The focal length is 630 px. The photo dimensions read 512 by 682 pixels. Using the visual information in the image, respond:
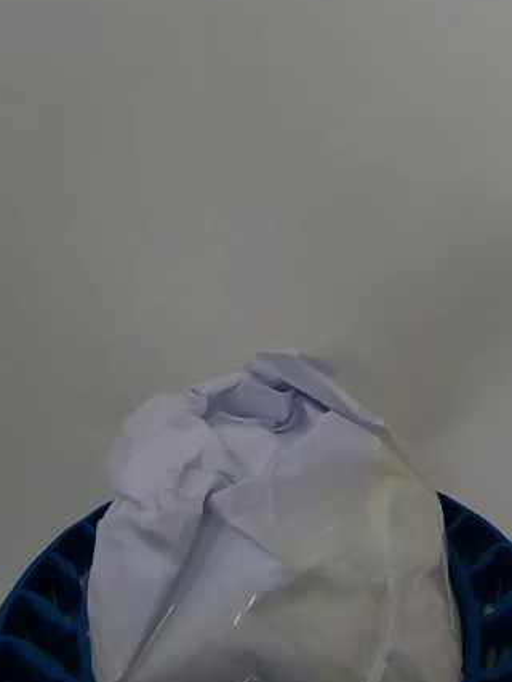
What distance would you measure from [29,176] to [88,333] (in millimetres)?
42

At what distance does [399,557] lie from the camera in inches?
3.51

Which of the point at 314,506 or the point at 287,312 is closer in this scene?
the point at 314,506

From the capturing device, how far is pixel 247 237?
0.153m

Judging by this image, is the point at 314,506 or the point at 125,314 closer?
the point at 314,506

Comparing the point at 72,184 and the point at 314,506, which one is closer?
the point at 314,506

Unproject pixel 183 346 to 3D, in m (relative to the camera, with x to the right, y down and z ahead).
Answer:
(-0.018, 0.001, 0.154)

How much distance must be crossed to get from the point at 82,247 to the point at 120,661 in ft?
0.330

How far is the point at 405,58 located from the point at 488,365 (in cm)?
7.8

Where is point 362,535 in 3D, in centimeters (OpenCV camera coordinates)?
(1.5, 2.7, 8.9)

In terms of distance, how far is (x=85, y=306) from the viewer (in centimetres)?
15.6

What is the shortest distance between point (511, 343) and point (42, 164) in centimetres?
12.3

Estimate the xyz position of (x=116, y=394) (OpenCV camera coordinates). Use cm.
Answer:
(-3.4, 1.3, 15.5)

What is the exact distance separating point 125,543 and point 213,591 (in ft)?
0.051

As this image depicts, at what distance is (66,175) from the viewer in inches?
6.16

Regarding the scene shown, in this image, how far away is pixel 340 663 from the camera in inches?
3.18

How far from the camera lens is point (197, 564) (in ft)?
0.286

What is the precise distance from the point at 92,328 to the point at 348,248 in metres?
0.065

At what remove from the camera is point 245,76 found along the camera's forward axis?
15.3cm

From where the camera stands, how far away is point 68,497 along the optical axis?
156mm

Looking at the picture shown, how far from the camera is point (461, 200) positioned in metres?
0.149
